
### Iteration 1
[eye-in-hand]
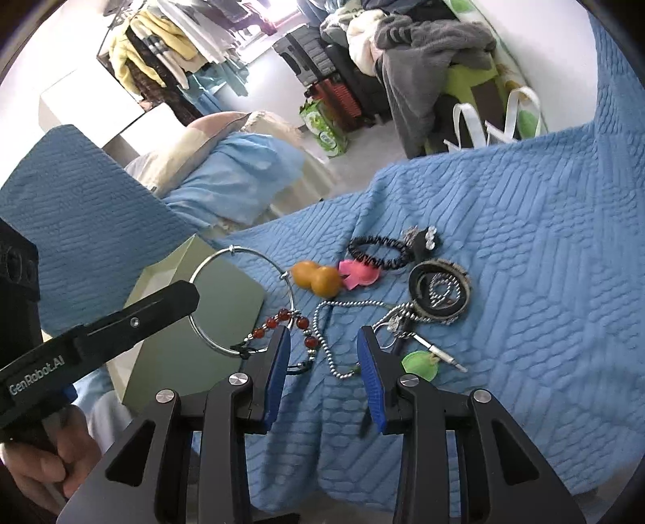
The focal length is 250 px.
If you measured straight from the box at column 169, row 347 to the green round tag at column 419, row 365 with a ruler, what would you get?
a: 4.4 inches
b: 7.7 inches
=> b: 7.7 inches

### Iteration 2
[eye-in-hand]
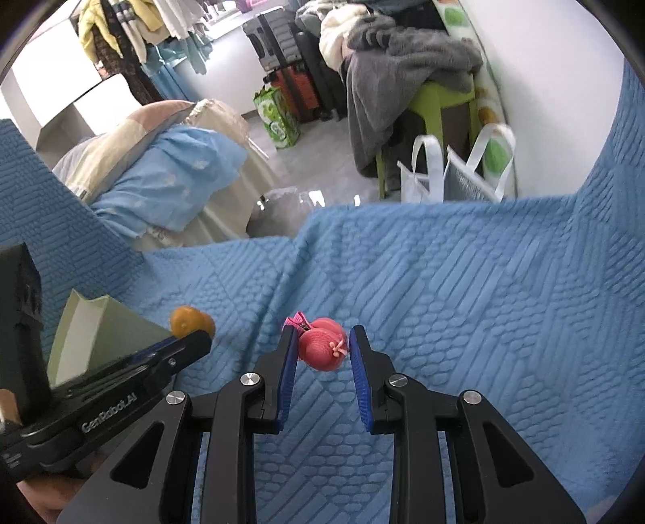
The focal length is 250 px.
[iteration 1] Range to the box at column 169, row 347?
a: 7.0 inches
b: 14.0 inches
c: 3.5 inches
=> a: 7.0 inches
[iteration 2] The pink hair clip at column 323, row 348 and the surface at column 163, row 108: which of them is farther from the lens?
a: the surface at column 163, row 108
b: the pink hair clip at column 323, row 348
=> a: the surface at column 163, row 108
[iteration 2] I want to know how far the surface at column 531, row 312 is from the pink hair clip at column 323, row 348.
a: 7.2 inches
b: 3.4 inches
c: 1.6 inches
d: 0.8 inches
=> a: 7.2 inches
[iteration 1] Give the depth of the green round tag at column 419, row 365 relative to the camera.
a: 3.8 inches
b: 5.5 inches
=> b: 5.5 inches
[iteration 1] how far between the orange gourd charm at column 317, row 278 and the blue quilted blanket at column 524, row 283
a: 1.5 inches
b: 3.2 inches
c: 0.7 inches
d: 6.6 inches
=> d: 6.6 inches
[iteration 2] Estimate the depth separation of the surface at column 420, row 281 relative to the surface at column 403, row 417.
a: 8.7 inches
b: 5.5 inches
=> b: 5.5 inches
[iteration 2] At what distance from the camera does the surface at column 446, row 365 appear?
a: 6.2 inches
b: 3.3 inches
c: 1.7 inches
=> a: 6.2 inches
